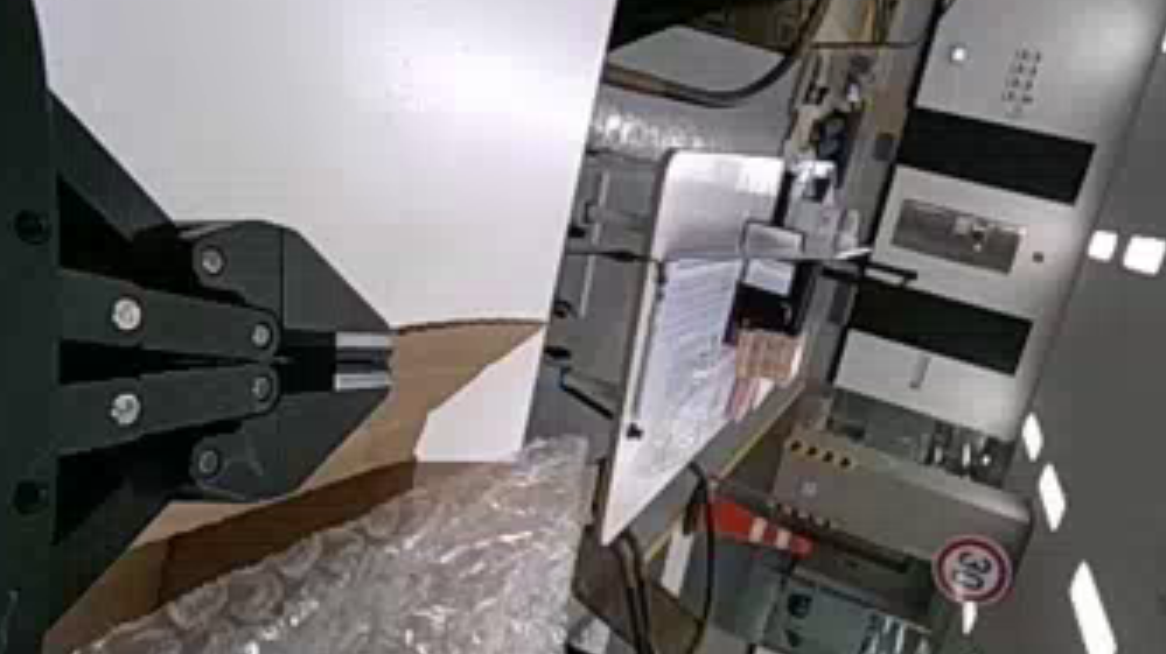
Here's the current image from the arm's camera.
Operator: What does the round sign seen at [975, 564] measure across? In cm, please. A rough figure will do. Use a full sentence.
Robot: Width-wise, the round sign seen at [975, 564] comes in at 45 cm.
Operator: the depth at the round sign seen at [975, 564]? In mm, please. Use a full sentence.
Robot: Looking through the camera, the round sign seen at [975, 564] is about 4617 mm away.
